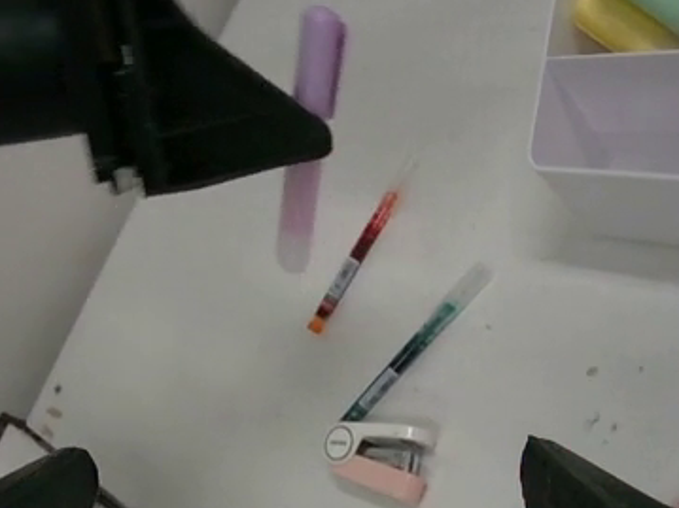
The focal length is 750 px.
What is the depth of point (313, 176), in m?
0.34
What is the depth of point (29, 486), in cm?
11.9
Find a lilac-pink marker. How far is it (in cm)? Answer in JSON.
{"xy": [322, 29], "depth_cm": 30.8}
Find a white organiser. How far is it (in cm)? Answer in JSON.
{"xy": [634, 136], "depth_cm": 37.8}
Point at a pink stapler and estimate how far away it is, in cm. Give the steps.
Position in the image: (373, 454)
Opposite edges: (326, 447), (420, 467)
Span in the image = sqrt((420 - 326)^2 + (467 - 447)^2) = 96 px
True span ≈ 5.7 cm
Depth = focal length * true span / span in the image = 750 * 5.7 / 96 = 44.5 cm
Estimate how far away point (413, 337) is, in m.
0.46
